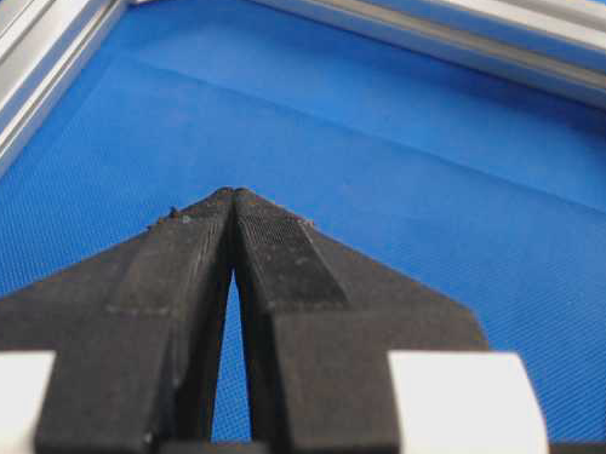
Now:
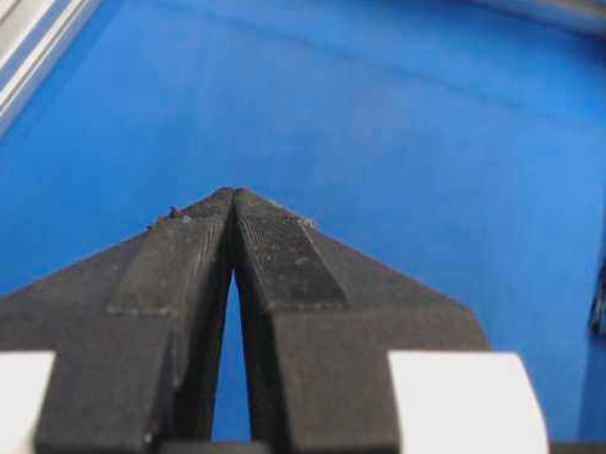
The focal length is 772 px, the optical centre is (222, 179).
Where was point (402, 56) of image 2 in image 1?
[399, 126]
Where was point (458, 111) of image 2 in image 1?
[456, 188]
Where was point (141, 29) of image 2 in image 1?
[128, 93]
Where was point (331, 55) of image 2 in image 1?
[325, 124]
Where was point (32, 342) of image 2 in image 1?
on the gripper
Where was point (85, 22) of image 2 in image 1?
[70, 84]
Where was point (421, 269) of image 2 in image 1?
hidden
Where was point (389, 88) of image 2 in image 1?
[385, 162]
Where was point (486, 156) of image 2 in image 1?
[485, 238]
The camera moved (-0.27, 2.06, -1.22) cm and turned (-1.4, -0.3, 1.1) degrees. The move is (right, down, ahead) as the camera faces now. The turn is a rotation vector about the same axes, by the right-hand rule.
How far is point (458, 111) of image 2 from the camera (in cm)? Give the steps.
Same point in image 1: (456, 188)
Lens distortion: small
Corrected for the turn = (456, 188) rotated by (1.4, 0.3, -1.1) degrees = (460, 165)
Shift in y = 165 - 111 = 54 px
Pixels from centre = 165 - 179 = -14 px
Depth = (focal length × move down - pixels from centre × move ahead) / shift = (772 × 2.06 - (-14) × (-1.22)) / 54 = (1590.32 - 17.08) / 54 = 1573.24 / 54 = 29.1 cm
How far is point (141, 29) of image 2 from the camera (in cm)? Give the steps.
Same point in image 1: (128, 93)
Lens distortion: small
Corrected for the turn = (128, 93) rotated by (1.4, 0.3, -1.1) degrees = (130, 76)
Shift in y = 76 - 29 = 47 px
Pixels from centre = 76 - 179 = -103 px
Depth = (focal length × move down - pixels from centre × move ahead) / shift = (772 × 2.06 - (-103) × (-1.22)) / 47 = (1590.32 - 125.66) / 47 = 1464.66 / 47 = 31.2 cm
